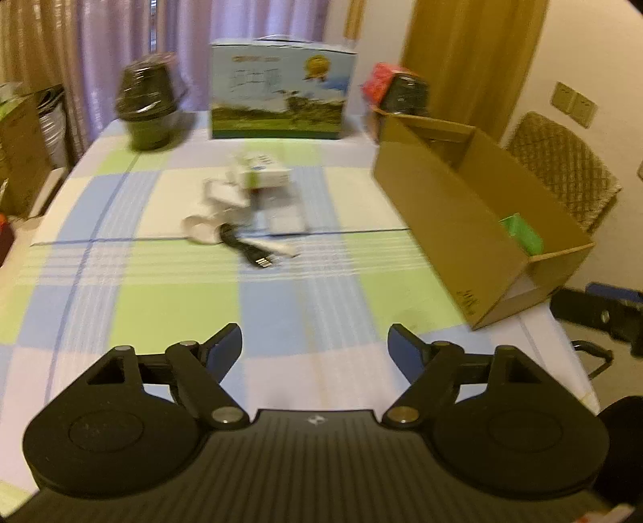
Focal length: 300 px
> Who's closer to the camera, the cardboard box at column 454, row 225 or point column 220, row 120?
the cardboard box at column 454, row 225
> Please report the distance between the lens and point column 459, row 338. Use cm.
approx. 32.2cm
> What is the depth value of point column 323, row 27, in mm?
approx. 1133mm
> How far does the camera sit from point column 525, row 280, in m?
approx. 0.265m
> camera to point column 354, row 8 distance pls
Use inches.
approx. 31.3in
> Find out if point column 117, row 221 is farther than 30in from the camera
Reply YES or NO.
NO
